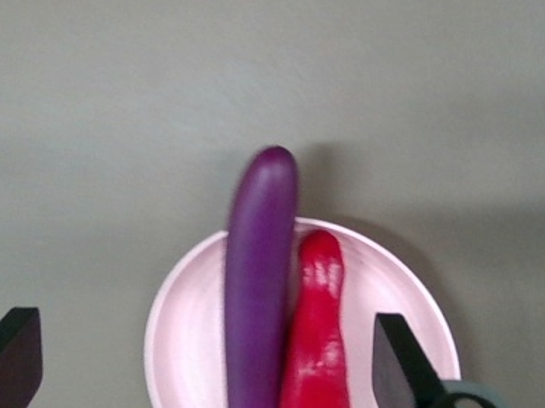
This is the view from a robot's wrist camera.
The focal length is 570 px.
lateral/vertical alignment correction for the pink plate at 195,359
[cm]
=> left: 2.3, down: 11.2
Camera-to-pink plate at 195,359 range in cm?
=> 38.5
